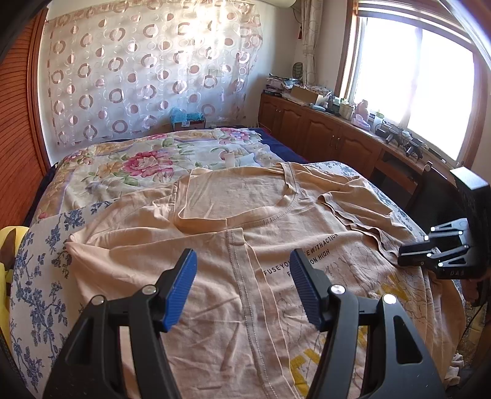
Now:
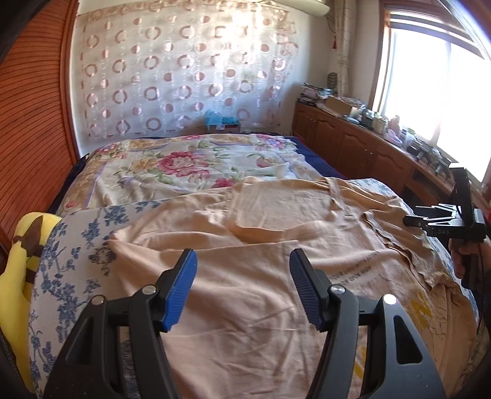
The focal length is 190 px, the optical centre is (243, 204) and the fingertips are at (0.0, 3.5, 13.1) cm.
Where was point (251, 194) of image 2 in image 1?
[198, 185]
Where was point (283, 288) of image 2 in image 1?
[227, 278]
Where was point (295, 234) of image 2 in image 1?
[241, 221]
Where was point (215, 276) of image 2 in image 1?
[158, 269]
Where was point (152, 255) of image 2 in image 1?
[102, 253]
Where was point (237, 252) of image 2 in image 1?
[177, 244]
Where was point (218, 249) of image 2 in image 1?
[159, 242]
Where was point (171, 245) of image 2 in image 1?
[119, 242]
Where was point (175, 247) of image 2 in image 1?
[123, 244]
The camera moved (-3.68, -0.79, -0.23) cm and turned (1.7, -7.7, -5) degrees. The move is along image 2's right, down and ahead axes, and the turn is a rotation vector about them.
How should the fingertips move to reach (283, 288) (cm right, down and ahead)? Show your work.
Match in image 1: (227, 278)
Lens distortion: too large to triangulate
Depth by eye ~ 16.1 cm
Right of the camera ~ 3.7 cm
Down from the camera ~ 7.8 cm
From the fingertips = (right, down, depth) - fingertips = (3.7, 7.8, 16.1) - (0.0, 3.5, 13.1) = (3.7, 4.3, 3.0) cm
Between the fingers? no
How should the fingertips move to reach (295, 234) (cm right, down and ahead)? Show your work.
Match in image 1: (241, 221)
Lens distortion: too large to triangulate
Depth by eye ~ 20.7 cm
Right of the camera ~ 5.9 cm
Down from the camera ~ 3.4 cm
From the fingertips = (right, down, depth) - fingertips = (5.9, 3.4, 20.7) - (0.0, 3.5, 13.1) = (5.9, -0.1, 7.6) cm
Between the fingers? no
